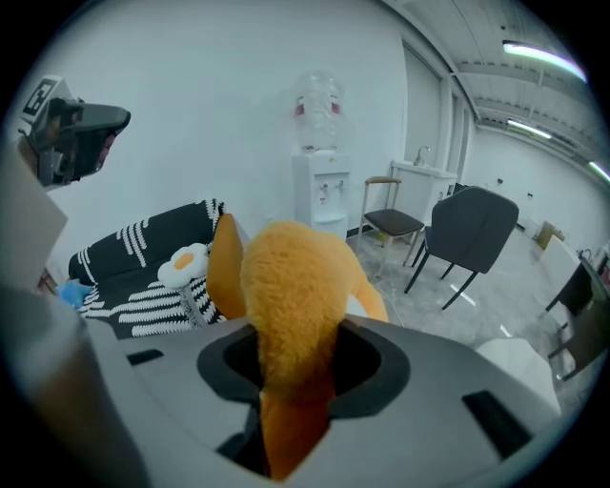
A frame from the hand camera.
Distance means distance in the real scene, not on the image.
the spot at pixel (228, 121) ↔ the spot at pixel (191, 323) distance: 1.00 m
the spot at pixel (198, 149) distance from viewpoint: 0.62 m
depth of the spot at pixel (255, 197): 0.92 m
